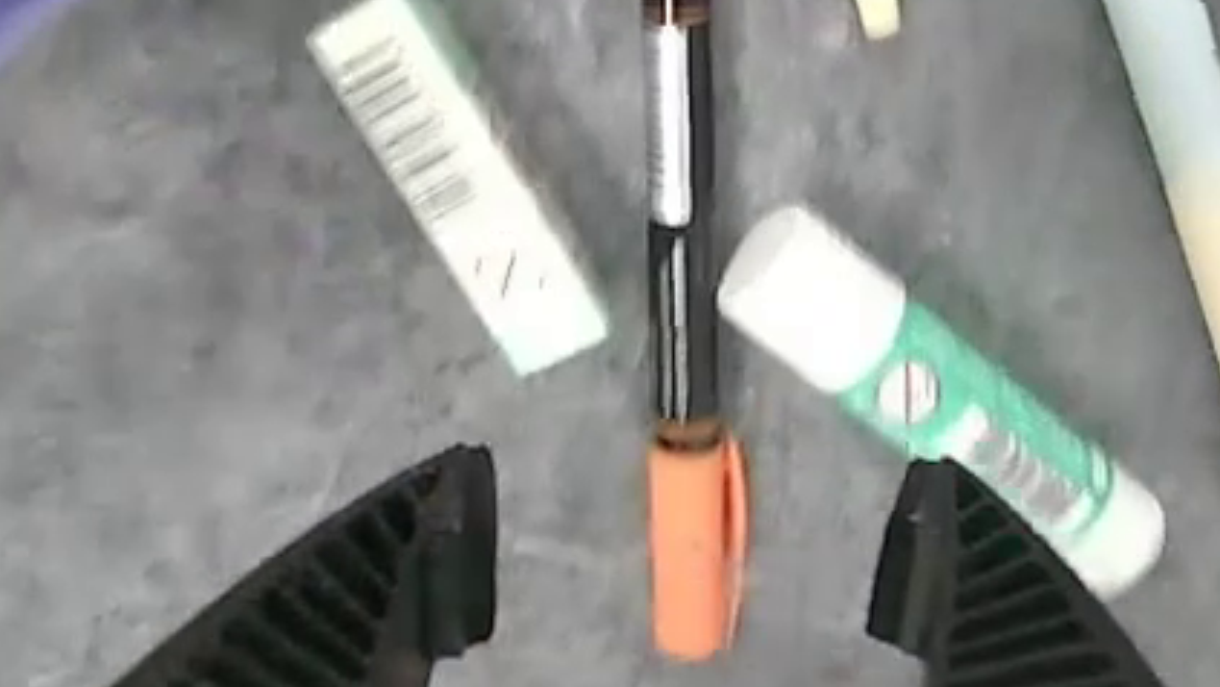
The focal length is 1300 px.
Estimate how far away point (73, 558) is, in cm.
23.4
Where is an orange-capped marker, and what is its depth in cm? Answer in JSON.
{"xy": [664, 163], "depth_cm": 20.8}
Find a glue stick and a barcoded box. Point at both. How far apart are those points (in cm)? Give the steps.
Glue stick: at (935, 394), depth: about 20.8 cm
Barcoded box: at (457, 177), depth: about 19.6 cm
Difference across the image: about 8.2 cm
Depth difference = 20.8 - 19.6 = 1.2 cm
Straight-line distance = sqrt(difference across the image^2 + depth difference^2) = sqrt(8.2^2 + 1.2^2) = 8.3 cm
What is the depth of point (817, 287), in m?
0.20
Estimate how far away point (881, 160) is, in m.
0.21
